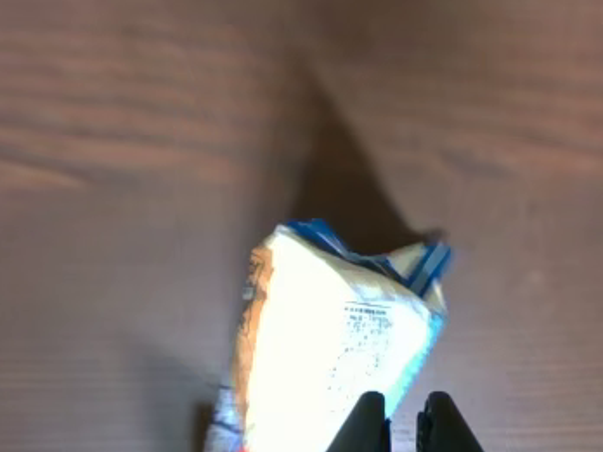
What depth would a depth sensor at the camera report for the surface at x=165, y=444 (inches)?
~11.0 inches
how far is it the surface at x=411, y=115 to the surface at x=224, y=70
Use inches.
~3.6 inches
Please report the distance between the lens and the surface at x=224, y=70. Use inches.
~10.8 inches
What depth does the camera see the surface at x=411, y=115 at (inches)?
~10.7 inches
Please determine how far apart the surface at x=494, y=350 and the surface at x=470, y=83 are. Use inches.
~5.3 inches
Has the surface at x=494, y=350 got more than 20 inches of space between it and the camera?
No
